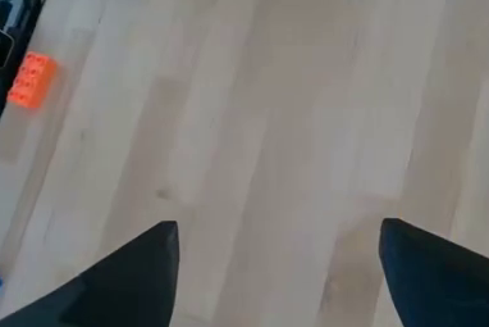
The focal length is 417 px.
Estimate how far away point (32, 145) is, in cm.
49.0
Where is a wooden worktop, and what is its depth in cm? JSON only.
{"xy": [343, 110], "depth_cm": 41.6}
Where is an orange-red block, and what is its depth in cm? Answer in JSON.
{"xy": [31, 80], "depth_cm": 48.4}
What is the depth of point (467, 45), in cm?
40.3
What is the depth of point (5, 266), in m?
0.46
